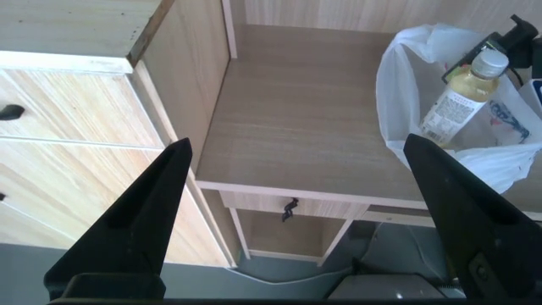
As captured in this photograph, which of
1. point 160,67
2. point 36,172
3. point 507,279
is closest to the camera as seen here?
point 507,279

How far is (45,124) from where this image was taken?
0.35 metres

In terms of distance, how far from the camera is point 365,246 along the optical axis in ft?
3.52

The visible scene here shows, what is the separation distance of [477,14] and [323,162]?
1.697ft

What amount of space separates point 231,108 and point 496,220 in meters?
0.50

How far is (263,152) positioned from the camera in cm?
49.7

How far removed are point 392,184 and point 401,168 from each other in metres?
0.04

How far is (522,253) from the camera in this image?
72mm

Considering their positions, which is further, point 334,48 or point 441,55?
point 334,48

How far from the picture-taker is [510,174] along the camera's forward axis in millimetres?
396

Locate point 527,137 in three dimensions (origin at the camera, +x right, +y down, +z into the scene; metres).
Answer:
(0.386, -0.034, 0.421)

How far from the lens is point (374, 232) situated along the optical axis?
1.10m

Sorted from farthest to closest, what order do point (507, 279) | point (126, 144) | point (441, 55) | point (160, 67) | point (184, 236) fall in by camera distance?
1. point (184, 236)
2. point (441, 55)
3. point (126, 144)
4. point (160, 67)
5. point (507, 279)

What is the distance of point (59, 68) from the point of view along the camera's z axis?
268 mm

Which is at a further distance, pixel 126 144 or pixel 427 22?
pixel 427 22

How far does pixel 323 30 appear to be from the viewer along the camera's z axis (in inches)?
27.44

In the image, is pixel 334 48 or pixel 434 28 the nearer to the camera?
pixel 434 28

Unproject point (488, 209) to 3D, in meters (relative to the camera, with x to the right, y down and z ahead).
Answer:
(0.069, 0.015, 0.088)

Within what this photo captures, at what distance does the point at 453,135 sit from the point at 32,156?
2.181 feet

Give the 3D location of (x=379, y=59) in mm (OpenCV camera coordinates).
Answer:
(252, -225, 639)

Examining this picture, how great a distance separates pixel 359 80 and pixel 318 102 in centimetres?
11.4

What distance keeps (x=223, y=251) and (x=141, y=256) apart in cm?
74.9

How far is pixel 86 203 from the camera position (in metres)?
0.57
